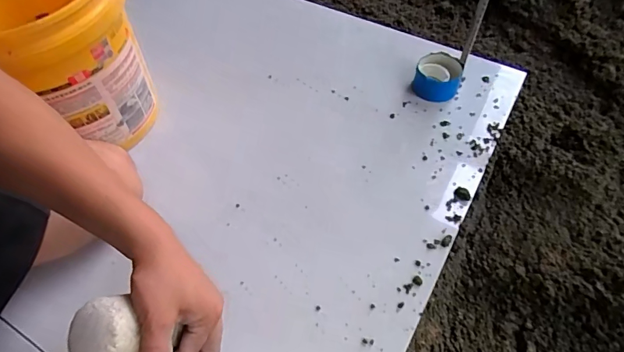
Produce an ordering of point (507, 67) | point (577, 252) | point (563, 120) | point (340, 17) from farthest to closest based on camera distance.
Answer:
point (340, 17)
point (507, 67)
point (563, 120)
point (577, 252)

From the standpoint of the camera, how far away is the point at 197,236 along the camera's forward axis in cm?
55.4

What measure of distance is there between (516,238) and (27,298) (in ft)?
2.17

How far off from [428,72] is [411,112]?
0.07 metres

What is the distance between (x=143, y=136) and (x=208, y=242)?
231 millimetres

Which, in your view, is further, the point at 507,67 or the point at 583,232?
the point at 507,67

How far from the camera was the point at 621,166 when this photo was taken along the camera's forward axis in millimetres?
626

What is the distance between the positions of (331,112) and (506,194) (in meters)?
0.31

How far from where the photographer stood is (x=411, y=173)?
2.036ft

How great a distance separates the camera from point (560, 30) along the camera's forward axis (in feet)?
2.51

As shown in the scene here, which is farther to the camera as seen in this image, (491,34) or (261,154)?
(491,34)

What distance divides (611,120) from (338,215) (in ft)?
1.60

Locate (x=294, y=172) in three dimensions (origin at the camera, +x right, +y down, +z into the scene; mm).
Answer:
(-26, -5, 625)

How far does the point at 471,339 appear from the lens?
0.54 meters

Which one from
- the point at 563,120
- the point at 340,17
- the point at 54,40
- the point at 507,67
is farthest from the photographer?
the point at 340,17

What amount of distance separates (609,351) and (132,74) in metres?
0.71

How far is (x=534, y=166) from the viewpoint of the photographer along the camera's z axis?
2.070ft

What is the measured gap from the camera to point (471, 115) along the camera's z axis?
0.68 m

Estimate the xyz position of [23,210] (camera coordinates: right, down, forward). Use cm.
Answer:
(-31.1, 3.7, 44.7)

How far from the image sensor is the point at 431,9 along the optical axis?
2.798 feet

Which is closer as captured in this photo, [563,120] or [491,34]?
[563,120]

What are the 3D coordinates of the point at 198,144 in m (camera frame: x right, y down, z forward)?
(-0.183, -0.050, 0.671)

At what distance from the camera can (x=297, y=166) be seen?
0.64 meters
